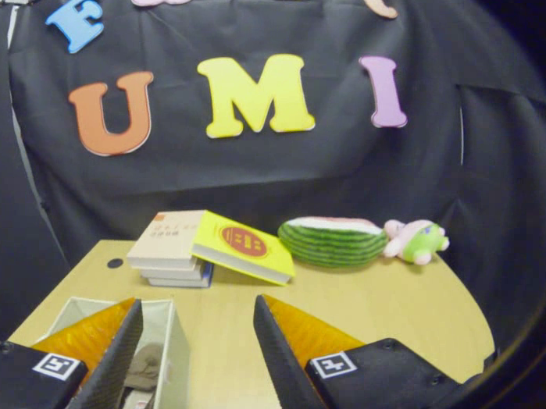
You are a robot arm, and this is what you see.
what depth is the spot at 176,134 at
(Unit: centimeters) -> about 70.8 centimeters
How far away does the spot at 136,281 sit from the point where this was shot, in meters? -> about 0.593 meters
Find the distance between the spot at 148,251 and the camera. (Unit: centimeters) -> about 53.0 centimeters
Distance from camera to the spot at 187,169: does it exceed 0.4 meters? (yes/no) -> yes
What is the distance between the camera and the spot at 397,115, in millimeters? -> about 779 millimeters
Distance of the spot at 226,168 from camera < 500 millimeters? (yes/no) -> no
